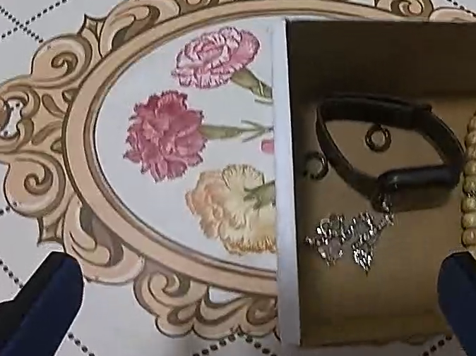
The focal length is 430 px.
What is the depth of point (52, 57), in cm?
24.2
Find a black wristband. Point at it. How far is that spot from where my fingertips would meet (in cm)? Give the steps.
Where the fingertips would meet: pixel (256, 242), depth ≈ 13.1 cm
Black wristband: pixel (385, 189), depth ≈ 17.7 cm
Forward = object depth − fingertip depth = 17.7 − 13.1 = 4.6 cm
Right of the fingertips ≈ 5.4 cm
Down from the fingertips ≈ -0.9 cm
Distance = √(forward² + right² + down²) = √(4.6² + 5.4² + (-0.9)²) = 7.2 cm
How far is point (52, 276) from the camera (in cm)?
9.2
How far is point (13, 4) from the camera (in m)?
0.259
